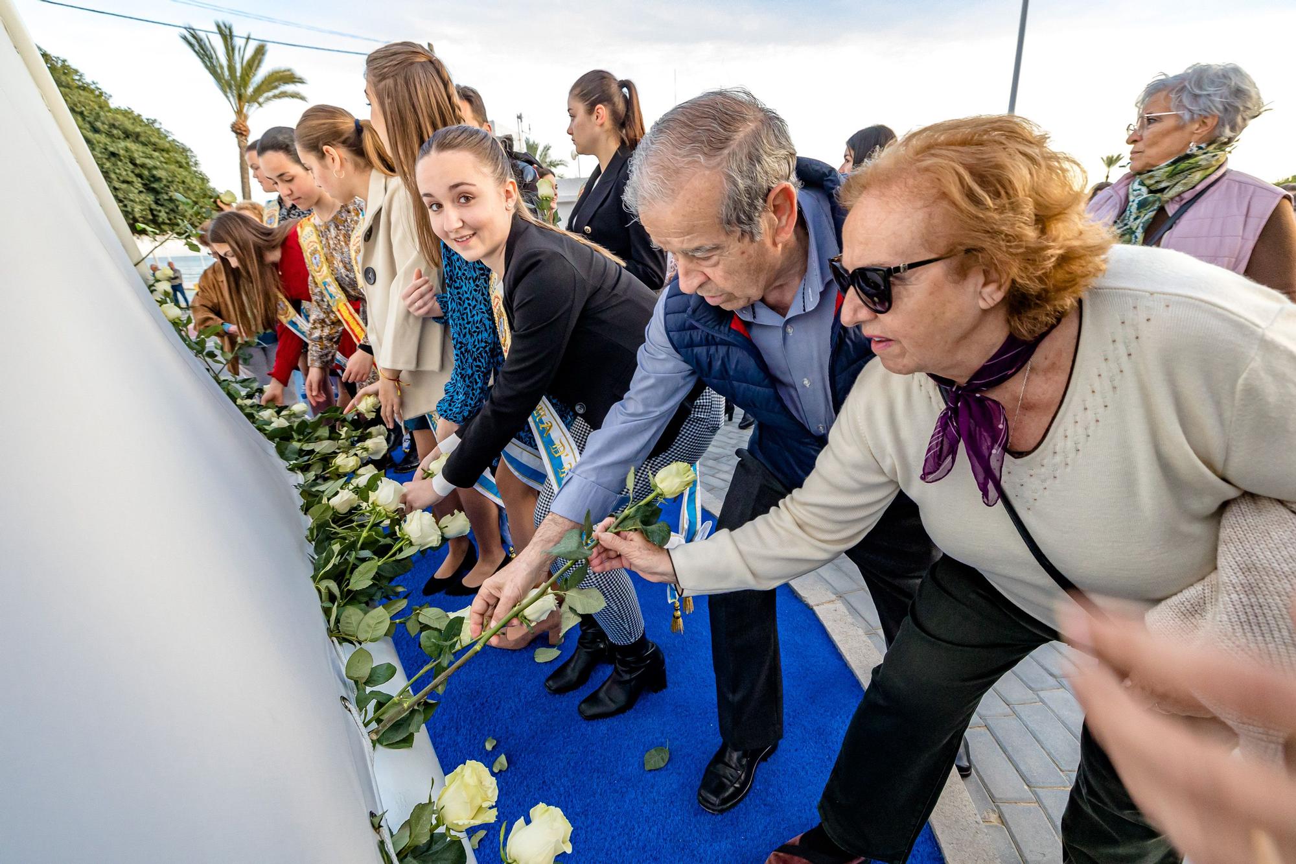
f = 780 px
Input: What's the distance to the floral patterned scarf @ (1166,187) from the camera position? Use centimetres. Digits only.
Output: 188.8
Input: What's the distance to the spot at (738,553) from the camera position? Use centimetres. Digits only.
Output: 120.6
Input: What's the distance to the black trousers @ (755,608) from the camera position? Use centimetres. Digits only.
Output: 143.7
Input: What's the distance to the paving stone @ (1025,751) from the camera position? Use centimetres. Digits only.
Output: 148.8
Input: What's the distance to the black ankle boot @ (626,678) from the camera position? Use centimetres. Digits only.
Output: 171.9
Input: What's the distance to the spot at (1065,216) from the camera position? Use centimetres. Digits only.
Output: 88.9
